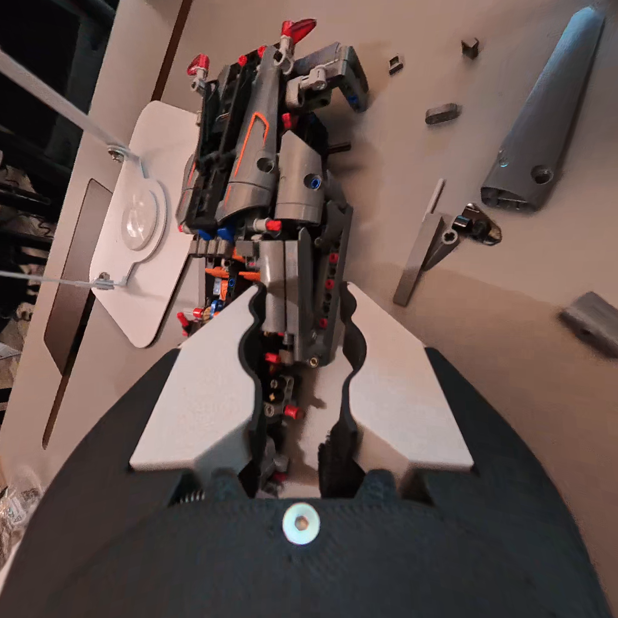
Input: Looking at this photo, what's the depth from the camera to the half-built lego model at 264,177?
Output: around 154mm
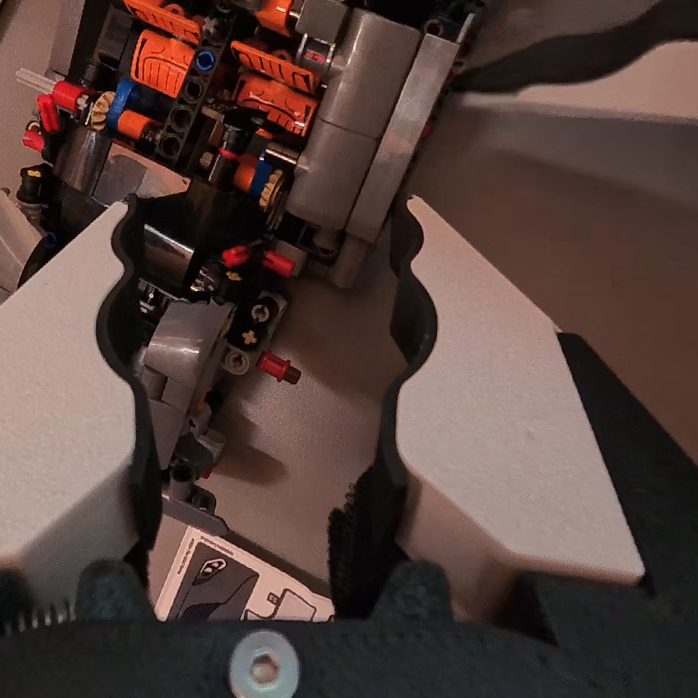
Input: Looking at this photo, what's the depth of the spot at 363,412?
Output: around 197mm
